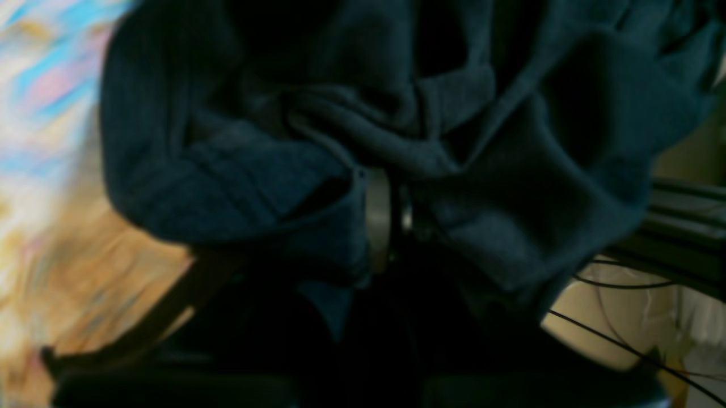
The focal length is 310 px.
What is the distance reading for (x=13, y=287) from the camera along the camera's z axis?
0.282ft

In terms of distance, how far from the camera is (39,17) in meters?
0.076

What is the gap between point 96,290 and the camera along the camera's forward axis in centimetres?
9.3

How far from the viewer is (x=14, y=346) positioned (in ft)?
0.291

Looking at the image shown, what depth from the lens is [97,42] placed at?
0.081 meters
